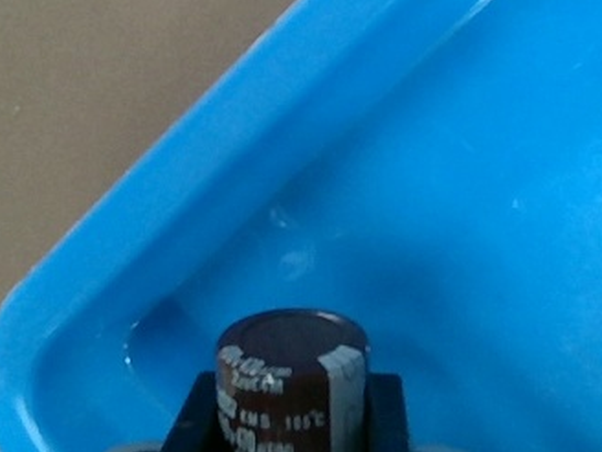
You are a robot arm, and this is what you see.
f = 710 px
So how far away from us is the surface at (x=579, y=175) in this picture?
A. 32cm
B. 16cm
B
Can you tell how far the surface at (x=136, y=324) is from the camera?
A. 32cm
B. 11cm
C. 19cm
C
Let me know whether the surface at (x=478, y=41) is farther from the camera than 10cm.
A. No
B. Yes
B
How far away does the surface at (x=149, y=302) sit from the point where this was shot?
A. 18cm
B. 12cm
A
